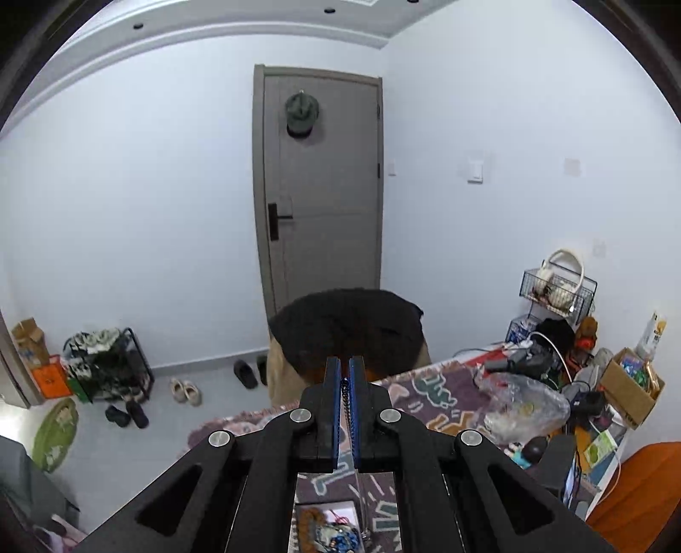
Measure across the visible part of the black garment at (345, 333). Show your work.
True size ≈ 46.8 cm
Edge pixels: (275, 338), (422, 329)
Size in the image = √((422 − 275)² + (338 − 329)²) = 147 px
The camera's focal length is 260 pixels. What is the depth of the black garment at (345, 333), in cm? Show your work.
Depth = focal length × true size / size in the image = 260 × 46.8 / 147 = 82.8 cm
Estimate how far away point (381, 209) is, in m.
1.81
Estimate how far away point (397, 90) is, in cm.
129.3
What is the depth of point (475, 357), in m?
0.77
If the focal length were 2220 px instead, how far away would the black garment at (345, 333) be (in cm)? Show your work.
Depth = focal length × true size / size in the image = 2220 × 46.8 / 147 = 706.8 cm
